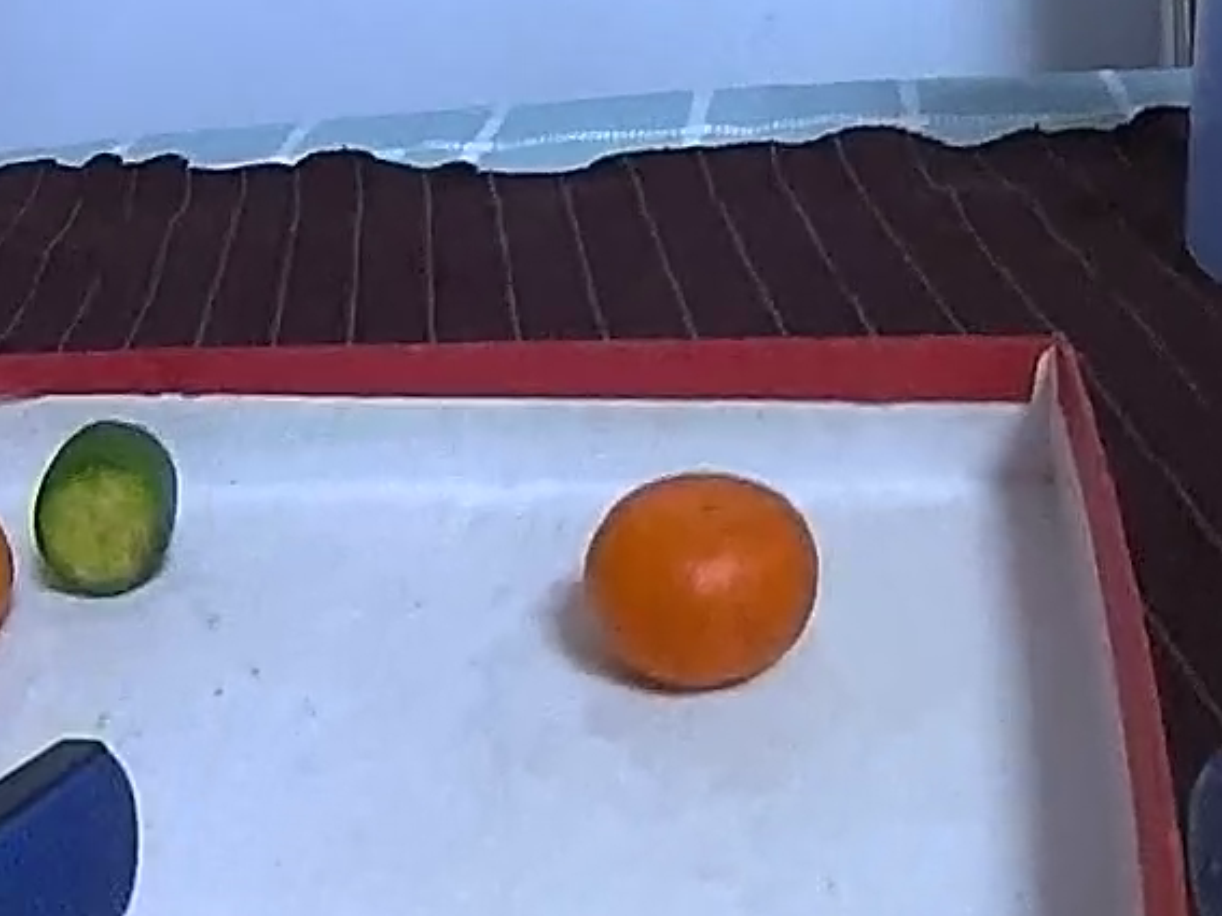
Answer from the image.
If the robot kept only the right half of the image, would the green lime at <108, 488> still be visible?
No.
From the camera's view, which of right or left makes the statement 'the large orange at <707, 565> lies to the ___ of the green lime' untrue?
Left.
